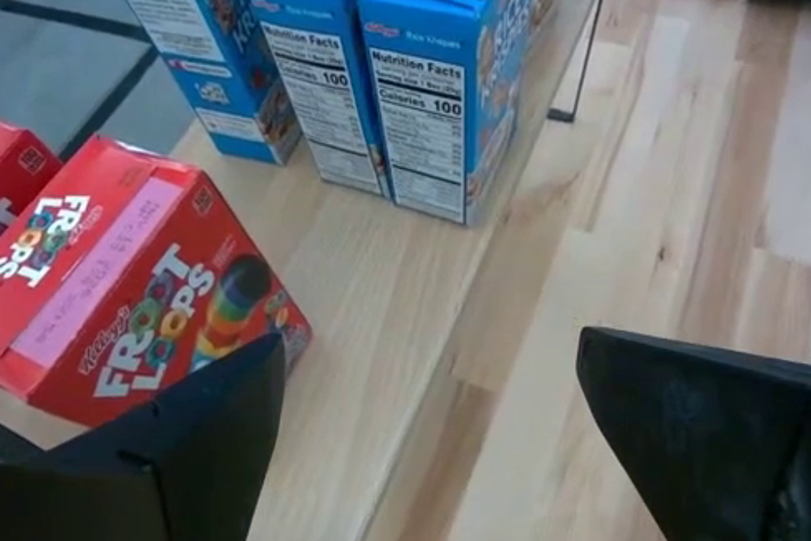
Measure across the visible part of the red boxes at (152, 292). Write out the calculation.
Actual size ≈ 7.3 cm
Endpoints: (44, 409), (231, 207)
Size in the image = √((231 − 44)² + (409 − 207)²) = 275 px
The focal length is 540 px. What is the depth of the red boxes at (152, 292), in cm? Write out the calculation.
Depth = focal length × actual size ÷ size in the image = 540 × 7.3 ÷ 275 = 14.3 cm
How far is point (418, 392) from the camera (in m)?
0.235
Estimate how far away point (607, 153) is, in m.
0.462
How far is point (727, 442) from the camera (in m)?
0.066
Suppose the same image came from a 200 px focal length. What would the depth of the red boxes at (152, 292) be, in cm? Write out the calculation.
Depth = focal length × actual size ÷ size in the image = 200 × 7.3 ÷ 275 = 5.3 cm
